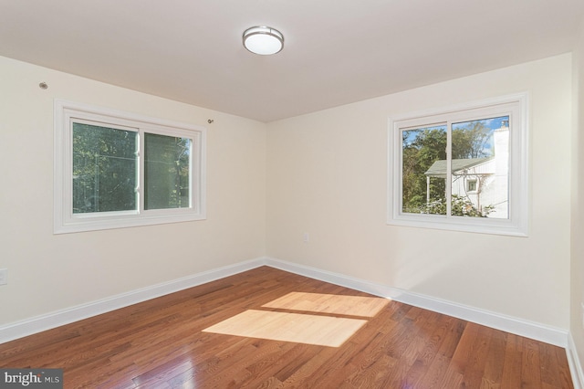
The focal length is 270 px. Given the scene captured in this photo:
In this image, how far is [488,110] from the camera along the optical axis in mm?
2566

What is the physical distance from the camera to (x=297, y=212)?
4145mm

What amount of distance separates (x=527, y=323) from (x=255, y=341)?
2.34 m

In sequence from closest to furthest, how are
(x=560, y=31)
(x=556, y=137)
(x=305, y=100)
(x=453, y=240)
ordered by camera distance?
(x=560, y=31) < (x=556, y=137) < (x=453, y=240) < (x=305, y=100)

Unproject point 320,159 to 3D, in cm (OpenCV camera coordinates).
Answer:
(41, -50, 384)

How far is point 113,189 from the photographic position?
2961mm

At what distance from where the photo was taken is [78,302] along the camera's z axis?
2648 millimetres

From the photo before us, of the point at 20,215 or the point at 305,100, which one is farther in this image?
the point at 305,100

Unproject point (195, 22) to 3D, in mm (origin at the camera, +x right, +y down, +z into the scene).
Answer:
(-634, -1132, 1776)

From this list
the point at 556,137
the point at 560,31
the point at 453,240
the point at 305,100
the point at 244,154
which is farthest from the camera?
the point at 244,154

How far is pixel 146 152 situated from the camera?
3223 mm

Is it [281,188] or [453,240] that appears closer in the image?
[453,240]

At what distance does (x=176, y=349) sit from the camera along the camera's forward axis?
2.15m

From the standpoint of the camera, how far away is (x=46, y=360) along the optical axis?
200cm

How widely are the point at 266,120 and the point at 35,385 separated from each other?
12.4ft

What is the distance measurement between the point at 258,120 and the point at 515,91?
3235 millimetres

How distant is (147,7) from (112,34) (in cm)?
48

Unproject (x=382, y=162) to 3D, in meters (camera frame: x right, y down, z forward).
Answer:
(1.08, -0.39, 3.21)

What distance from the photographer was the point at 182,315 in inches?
107

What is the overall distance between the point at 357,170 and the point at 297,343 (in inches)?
83.3

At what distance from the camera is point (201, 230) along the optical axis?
12.0 feet

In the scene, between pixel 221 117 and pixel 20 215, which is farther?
pixel 221 117

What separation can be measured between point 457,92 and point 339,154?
1.45 metres
